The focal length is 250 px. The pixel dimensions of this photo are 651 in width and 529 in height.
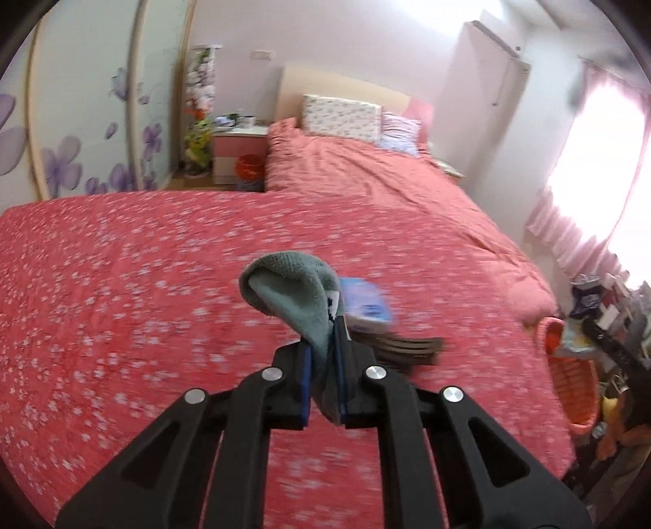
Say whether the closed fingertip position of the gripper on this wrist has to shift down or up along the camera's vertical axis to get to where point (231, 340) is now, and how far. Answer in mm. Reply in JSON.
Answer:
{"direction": "down", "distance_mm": 35}

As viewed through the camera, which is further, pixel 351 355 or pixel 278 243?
pixel 278 243

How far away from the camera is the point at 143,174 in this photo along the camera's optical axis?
1.236 metres

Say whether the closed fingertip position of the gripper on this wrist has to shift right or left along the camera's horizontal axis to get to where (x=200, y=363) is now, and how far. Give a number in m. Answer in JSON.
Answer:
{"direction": "left", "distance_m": 0.110}

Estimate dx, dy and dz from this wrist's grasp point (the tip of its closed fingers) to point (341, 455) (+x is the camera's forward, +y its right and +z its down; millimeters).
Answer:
(30, 14, 120)

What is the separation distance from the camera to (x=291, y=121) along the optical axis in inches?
66.81

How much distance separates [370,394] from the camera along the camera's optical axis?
0.069 meters

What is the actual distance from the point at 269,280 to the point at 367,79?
235.4 centimetres

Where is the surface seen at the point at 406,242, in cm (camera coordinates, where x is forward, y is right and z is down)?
(41.5, 14.1, -4.1)

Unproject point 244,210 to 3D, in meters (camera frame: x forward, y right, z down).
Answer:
(0.374, -0.127, -0.087)

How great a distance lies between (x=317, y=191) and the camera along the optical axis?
3.428ft

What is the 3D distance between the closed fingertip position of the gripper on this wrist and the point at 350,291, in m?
0.125

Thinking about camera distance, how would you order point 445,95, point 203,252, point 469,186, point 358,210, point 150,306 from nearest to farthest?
point 150,306 → point 203,252 → point 358,210 → point 445,95 → point 469,186

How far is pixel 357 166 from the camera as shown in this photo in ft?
4.650

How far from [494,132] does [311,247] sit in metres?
3.278

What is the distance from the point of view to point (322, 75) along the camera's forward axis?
5.300 feet

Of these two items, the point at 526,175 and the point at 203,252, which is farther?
the point at 526,175

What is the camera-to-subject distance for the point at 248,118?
1.691 metres

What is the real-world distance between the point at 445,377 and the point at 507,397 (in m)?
0.107

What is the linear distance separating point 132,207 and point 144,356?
27.9 centimetres

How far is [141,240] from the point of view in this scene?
0.276 meters

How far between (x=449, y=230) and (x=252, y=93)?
6.508ft

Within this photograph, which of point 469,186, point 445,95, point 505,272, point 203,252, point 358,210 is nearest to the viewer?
point 203,252

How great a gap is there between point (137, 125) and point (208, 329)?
150.6 centimetres

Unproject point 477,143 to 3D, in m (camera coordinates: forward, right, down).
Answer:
(2.343, 1.834, -1.471)

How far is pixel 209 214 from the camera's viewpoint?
1.140 feet

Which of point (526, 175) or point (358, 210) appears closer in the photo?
point (358, 210)
